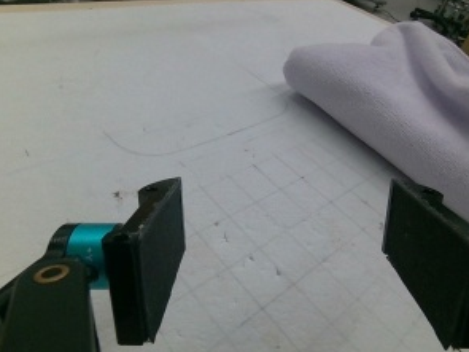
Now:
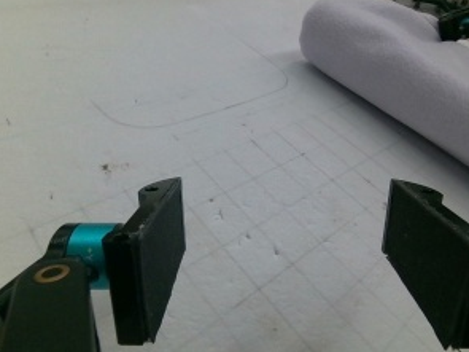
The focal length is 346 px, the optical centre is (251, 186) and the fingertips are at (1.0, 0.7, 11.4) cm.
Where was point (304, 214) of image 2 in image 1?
[304, 235]
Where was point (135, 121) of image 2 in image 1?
[144, 149]
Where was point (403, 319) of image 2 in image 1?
[399, 335]
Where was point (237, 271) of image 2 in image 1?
[242, 292]
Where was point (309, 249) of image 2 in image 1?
[309, 269]
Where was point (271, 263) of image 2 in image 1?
[273, 284]
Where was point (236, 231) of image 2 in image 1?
[240, 254]
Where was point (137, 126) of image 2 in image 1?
[146, 154]
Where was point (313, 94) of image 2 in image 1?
[312, 118]
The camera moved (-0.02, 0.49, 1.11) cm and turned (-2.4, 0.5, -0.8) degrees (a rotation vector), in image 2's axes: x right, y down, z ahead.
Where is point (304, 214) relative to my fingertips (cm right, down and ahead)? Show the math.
Match in image 1: (304, 235)
Lens distortion: small
Corrected for the turn = (304, 235) rotated by (2.4, -0.5, 0.8) degrees = (300, 221)
Shift in y = 221 - 214 = 7 px, too small to triangulate
Depth by eye ≈ 17.2 cm
Right of the camera = (x - centre x) × depth / focal length = (304 - 251) × 17.2 / 346 = 2.6 cm
Down from the camera = (y - centre y) × depth / focal length = (214 - 186) × 17.2 / 346 = 1.4 cm
From the fingertips = (right, down, depth) - fingertips = (2.6, 1.4, 17.2) - (1.0, 0.7, 11.4) = (1.6, 0.7, 5.8) cm
Would closing now pinch that exact spot? no
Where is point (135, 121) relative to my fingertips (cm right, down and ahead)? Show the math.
Match in image 1: (144, 149)
Lens distortion: small
Corrected for the turn = (144, 149) rotated by (2.4, -0.5, 0.8) degrees = (141, 133)
Shift in y = 133 - 121 = 12 px
Pixels from centre = 133 - 186 = -53 px
Depth = (focal length × move down - pixels from centre × move ahead) / shift = (346 × 0.49 - (-53) × 1.11) / 12 = (169.54 - (-58.83)) / 12 = 228.37 / 12 = 19.0 cm
Right of the camera = (x - centre x) × depth / focal length = (135 - 251) × 19.0 / 346 = -6.4 cm
Down from the camera = (y - centre y) × depth / focal length = (121 - 186) × 19.0 / 346 = -3.6 cm
From the fingertips = (right, down, depth) - fingertips = (-6.4, -3.6, 19.0) - (1.0, 0.7, 11.4) = (-7.4, -4.3, 7.6) cm
Would closing now pinch that exact spot? no
